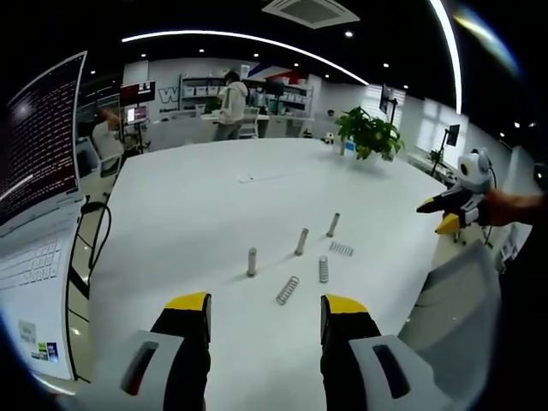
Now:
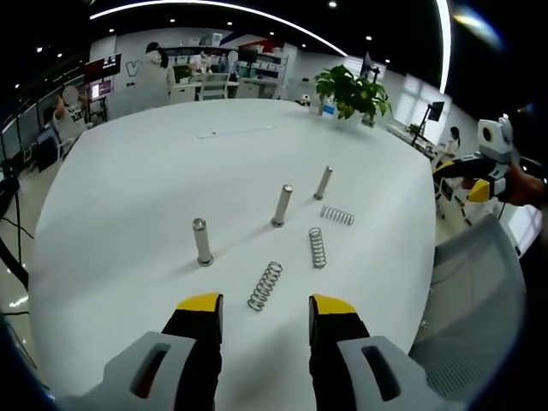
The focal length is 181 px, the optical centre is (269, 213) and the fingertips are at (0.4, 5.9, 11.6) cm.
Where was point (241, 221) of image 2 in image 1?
[274, 250]
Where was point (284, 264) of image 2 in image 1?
[300, 278]
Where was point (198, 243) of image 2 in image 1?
[249, 262]
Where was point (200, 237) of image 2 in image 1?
[252, 258]
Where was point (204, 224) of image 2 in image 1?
[255, 251]
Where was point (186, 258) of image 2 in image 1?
[235, 272]
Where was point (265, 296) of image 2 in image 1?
[286, 297]
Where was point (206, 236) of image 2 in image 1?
[255, 258]
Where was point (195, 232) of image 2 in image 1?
[249, 255]
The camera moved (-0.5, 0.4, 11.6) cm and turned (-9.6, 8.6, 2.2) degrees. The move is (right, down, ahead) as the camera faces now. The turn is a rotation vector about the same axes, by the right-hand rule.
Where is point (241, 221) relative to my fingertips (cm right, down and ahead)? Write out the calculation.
Match in image 1: (274, 250)
Lens distortion: small
Without the rotation = (274, 250) rotated by (9.6, -8.6, -2.2) degrees = (248, 220)
Parallax in x = 248 − 241 = 7 px, too small to triangulate
Depth ≈ 22.9 cm
Right of the camera = (x − centre x) × depth ÷ focal length = (241 − 269) × 22.9 ÷ 181 = -3.5 cm
Down from the camera = (y − centre y) × depth ÷ focal length = (221 − 213) × 22.9 ÷ 181 = 1.0 cm
From the fingertips = (right, down, depth) − fingertips = (-3.5, 1.0, 22.9) − (0.4, 5.9, 11.6) = (-3.9, -4.9, 11.3) cm
Would the fingertips close on that exact spot? no
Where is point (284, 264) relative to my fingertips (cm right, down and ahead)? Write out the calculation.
Match in image 1: (300, 278)
Lens distortion: too large to triangulate
Depth ≈ 19.3 cm
Right of the camera ≈ 1.7 cm
Down from the camera ≈ 5.6 cm
From the fingertips = (right, down, depth) − fingertips = (1.7, 5.6, 19.3) − (0.4, 5.9, 11.6) = (1.3, -0.3, 7.7) cm
Would the fingertips close on that exact spot? no
